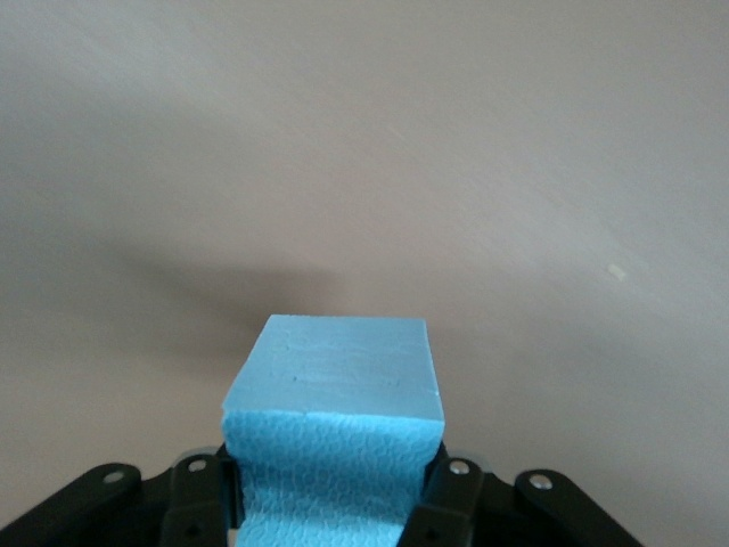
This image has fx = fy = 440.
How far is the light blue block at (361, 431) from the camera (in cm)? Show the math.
Actual size ~ 5.5 cm
Edges: (223, 431), (442, 431)
Size in the image = 442 - 223 = 219 px
Depth = focal length * actual size / size in the image = 440 * 5.5 / 219 = 11.1 cm
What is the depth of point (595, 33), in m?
0.225
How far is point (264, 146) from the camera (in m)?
0.226
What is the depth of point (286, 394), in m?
0.115
